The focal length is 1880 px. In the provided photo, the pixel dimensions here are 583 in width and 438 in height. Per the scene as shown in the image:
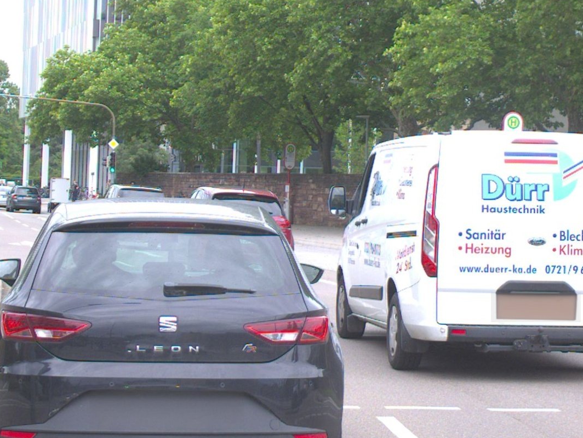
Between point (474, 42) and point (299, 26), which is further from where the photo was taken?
point (299, 26)

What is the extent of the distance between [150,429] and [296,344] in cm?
72

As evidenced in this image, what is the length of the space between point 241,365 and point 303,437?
420mm

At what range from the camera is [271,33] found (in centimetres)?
6907

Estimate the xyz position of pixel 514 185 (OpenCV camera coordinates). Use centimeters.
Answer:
(171, -25, 1442)

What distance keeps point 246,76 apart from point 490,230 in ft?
199

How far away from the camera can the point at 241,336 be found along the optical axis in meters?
7.99

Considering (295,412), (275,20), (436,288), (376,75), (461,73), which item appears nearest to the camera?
(295,412)

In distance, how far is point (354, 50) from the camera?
6573 cm

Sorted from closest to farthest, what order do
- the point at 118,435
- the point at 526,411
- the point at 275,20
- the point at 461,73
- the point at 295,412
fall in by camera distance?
the point at 118,435, the point at 295,412, the point at 526,411, the point at 461,73, the point at 275,20

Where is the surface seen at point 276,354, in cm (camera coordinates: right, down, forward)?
(-6, 58, 808)

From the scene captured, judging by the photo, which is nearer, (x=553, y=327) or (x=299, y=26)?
(x=553, y=327)

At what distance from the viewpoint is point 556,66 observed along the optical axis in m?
60.5

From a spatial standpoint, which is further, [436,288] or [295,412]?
[436,288]

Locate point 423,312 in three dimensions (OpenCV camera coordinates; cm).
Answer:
(105, 73, 1488)

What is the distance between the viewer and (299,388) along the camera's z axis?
8.05m

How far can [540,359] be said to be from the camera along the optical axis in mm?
14443

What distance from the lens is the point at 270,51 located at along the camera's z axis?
73.9 meters

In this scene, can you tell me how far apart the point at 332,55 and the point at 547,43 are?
8.21m

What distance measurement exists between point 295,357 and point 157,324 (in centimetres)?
61

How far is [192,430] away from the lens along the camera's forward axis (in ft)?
26.4

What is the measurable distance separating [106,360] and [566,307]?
7.12 m

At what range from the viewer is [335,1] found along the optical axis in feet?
215
